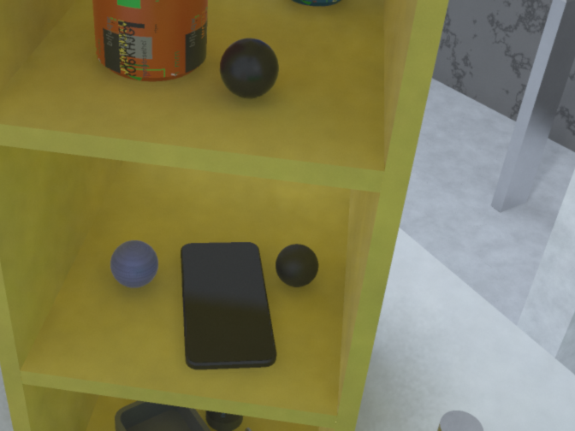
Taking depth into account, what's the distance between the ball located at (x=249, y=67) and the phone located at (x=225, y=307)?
approximately 10.0 inches
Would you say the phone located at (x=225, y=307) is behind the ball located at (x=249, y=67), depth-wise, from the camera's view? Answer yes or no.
yes
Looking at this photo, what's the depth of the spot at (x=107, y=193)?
approximately 32.0 inches
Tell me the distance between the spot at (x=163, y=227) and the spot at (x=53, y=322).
approximately 6.4 inches
